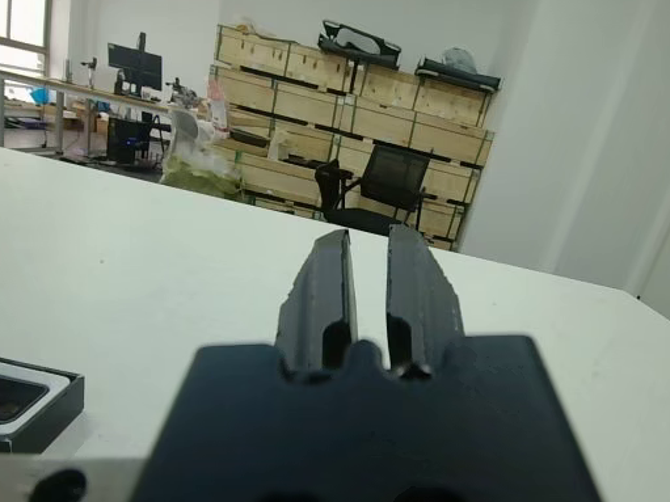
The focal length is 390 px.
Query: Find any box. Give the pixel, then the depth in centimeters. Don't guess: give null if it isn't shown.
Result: x=7, y=391, 18.9 cm
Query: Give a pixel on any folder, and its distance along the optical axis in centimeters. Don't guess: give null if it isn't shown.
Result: null
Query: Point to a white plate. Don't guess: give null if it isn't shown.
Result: null
